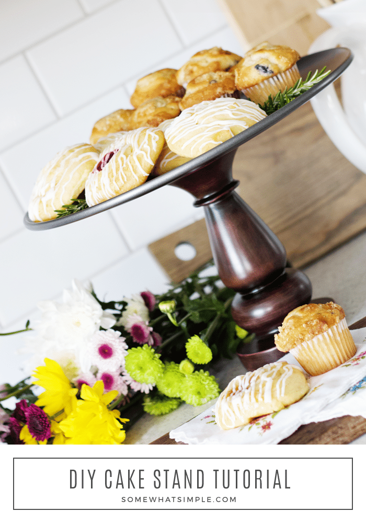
Prompt: Across, is the streusel topped muffin at [316, 337] bigger than 20 centimetres?
Response: Nope

Prompt: In the real world, how wide is the cake stand, in centimetres?
Response: About 29.5 centimetres

Prompt: I'd like the real length of the glazed pastry at [210, 125], please. I need it in centimetres.
Response: About 8.5 centimetres

